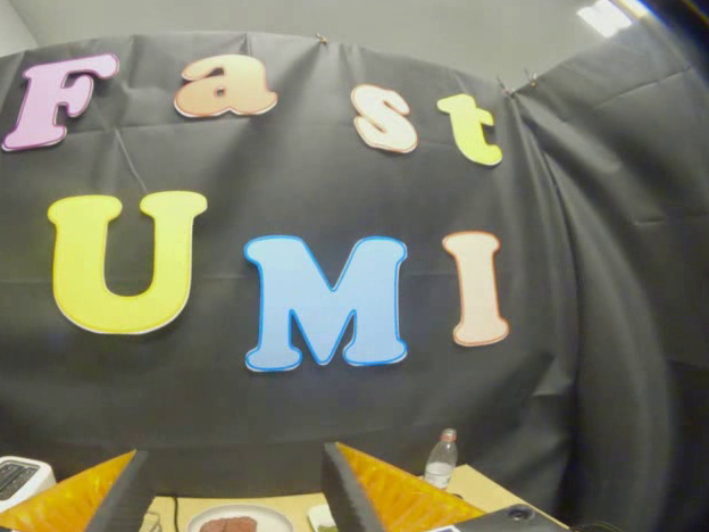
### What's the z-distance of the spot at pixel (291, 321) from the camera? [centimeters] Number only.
74.4

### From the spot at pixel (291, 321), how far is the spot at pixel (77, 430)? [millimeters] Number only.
556

